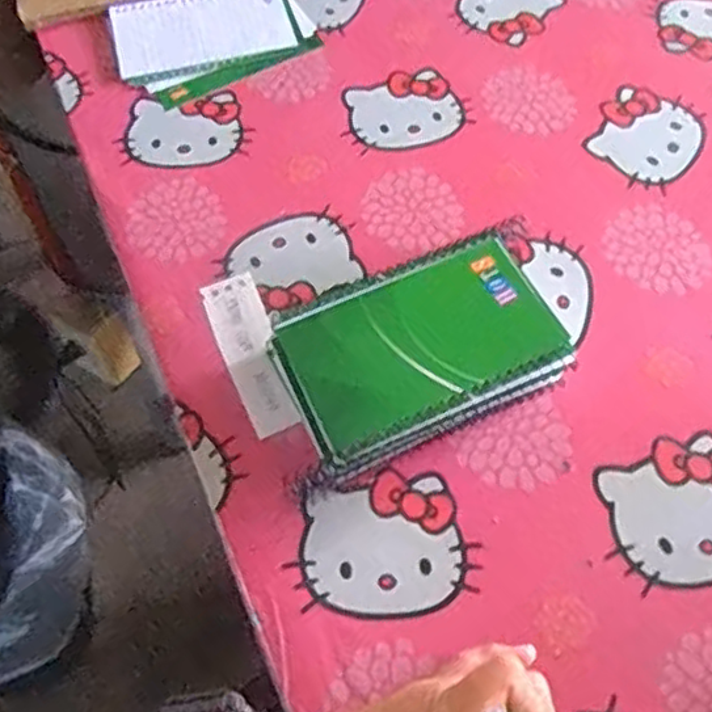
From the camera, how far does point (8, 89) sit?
2.310ft

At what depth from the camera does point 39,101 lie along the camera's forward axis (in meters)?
0.719

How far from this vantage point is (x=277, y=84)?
0.560 m

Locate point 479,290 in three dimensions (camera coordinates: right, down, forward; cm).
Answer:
(6.5, -3.5, 41.2)

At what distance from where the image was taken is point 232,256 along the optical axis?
0.485m

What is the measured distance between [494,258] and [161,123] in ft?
0.878

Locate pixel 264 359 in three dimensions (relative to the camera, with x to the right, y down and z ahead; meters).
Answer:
(-0.052, 0.002, 0.447)

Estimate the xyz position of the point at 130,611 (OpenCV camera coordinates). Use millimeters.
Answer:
(-331, 374, 1174)

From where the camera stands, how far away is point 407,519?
40.1 cm

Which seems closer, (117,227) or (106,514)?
(117,227)

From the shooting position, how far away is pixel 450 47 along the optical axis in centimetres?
57.8

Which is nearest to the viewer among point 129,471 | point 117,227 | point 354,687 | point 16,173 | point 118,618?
point 354,687

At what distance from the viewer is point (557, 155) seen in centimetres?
52.2

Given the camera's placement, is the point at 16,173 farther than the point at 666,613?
Yes

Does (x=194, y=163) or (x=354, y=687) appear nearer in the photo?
(x=354, y=687)

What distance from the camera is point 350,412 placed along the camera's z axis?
384mm

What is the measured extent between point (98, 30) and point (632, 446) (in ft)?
1.569

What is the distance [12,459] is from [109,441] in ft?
1.097

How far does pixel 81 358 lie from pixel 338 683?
2.325 feet

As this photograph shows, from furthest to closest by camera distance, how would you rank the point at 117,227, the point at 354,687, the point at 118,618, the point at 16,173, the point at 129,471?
the point at 129,471 > the point at 118,618 > the point at 16,173 > the point at 117,227 > the point at 354,687

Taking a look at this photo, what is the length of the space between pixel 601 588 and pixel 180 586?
92.1 centimetres

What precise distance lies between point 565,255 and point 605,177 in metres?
0.071

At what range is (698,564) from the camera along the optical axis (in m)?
0.385
